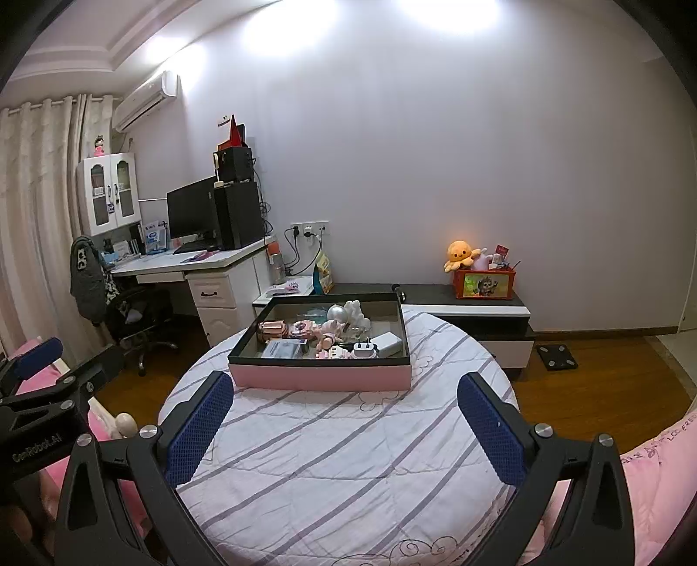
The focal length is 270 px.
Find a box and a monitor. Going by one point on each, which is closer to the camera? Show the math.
Box: pixel (306, 374), depth ≈ 37.6 cm
Monitor: pixel (190, 211), depth ≈ 155.7 cm
Depths: 37.6 < 155.7
Answer: box
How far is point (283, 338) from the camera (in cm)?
50.4
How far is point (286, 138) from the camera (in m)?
1.39
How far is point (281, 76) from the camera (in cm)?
122.2
